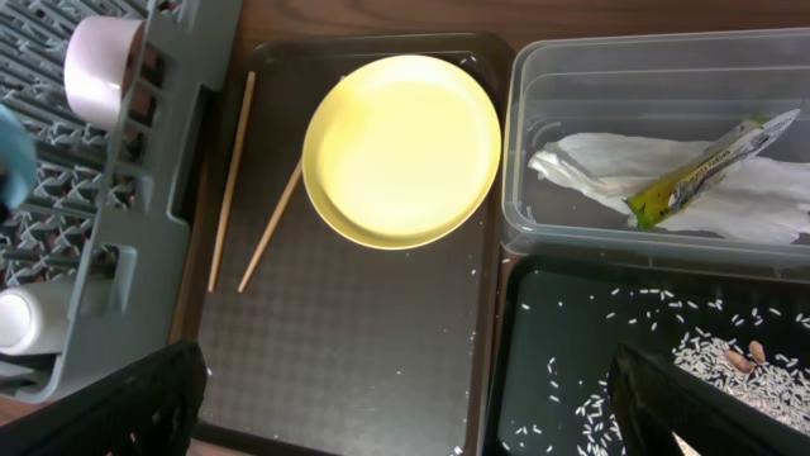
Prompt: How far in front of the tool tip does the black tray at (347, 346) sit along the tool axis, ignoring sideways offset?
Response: Approx. 22.0 centimetres.

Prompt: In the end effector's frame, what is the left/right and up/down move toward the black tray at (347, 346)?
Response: Left 5.0 centimetres, down 18.1 centimetres.

